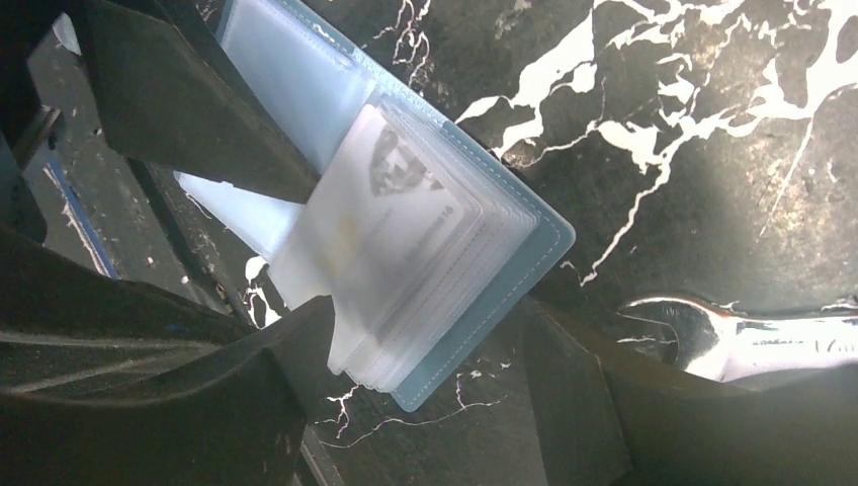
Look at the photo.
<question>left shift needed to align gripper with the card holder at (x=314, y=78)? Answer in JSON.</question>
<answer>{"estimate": true}</answer>
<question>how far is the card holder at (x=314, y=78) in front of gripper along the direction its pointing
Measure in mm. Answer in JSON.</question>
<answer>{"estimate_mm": 68}</answer>
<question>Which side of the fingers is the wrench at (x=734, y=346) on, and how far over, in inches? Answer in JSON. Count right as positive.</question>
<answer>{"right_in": 3.8}</answer>
